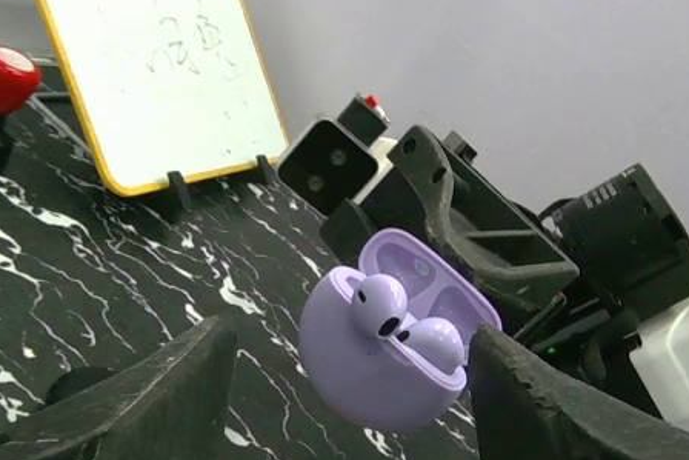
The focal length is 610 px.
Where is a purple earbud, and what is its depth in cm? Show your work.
Position in the image: (432, 337)
Edges: (423, 358), (449, 322)
Apparent size = √((449 − 423)² + (358 − 322)²) = 44 px
Actual size ≈ 1.2 cm
Distance = focal length × actual size ÷ apparent size = 610 × 1.2 ÷ 44 = 16.6 cm
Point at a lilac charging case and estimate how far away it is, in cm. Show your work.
Position in the image: (374, 380)
Edges: (331, 405), (451, 267)
Apparent size = √((451 − 331)² + (405 − 267)²) = 183 px
Actual size ≈ 5.1 cm
Distance = focal length × actual size ÷ apparent size = 610 × 5.1 ÷ 183 = 17.0 cm
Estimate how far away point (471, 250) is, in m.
0.195
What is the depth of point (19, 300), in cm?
33.9
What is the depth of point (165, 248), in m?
0.458
